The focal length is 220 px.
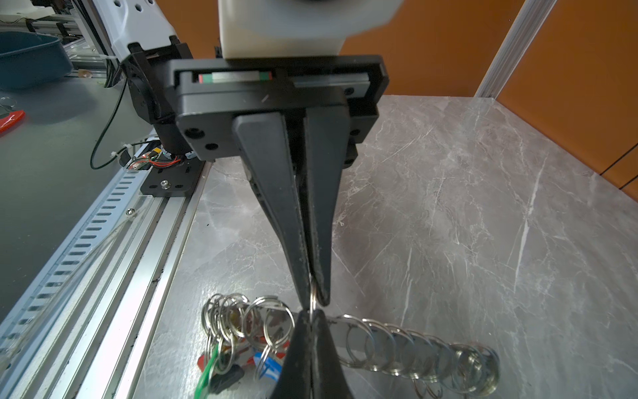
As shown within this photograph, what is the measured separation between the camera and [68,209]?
292 millimetres

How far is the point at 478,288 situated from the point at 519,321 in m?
0.04

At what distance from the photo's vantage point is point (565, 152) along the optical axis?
1.506 ft

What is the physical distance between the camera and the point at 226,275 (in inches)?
9.72

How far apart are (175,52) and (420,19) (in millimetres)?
553

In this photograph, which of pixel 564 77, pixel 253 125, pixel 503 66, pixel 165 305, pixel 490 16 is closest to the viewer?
pixel 253 125

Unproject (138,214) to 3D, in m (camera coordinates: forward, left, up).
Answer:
(0.294, 0.226, -0.028)

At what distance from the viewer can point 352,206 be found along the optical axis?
1.065ft

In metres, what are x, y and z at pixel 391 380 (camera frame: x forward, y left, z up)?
(0.193, -0.070, -0.152)

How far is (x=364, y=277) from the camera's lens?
0.834ft

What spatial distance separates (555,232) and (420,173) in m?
0.19

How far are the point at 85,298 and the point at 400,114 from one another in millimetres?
598

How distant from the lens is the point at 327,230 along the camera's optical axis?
0.10 meters

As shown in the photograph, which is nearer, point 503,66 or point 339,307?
point 339,307

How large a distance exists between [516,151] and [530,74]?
0.27m

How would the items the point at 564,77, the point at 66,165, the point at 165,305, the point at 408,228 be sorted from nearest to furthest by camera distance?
1. the point at 165,305
2. the point at 408,228
3. the point at 66,165
4. the point at 564,77

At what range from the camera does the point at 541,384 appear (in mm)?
198

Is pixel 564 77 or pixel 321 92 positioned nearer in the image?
pixel 321 92

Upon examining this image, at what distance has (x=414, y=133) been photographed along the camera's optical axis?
0.47 metres

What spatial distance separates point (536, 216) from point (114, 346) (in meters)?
0.54

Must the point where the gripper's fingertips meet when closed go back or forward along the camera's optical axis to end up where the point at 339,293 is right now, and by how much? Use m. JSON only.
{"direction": "forward", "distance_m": 0.146}

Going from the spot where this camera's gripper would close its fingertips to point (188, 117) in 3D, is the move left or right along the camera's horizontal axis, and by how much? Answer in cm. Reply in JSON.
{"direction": "left", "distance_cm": 4.7}

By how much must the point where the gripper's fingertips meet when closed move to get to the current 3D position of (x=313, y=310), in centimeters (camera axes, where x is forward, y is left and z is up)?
(-0.4, -0.2, 0.6)

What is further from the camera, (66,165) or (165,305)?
(66,165)

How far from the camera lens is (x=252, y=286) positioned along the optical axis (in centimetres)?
24.1

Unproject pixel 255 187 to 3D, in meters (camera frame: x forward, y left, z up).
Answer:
(0.114, 0.028, 0.002)

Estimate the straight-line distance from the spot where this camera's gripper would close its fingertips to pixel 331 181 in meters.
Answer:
0.06
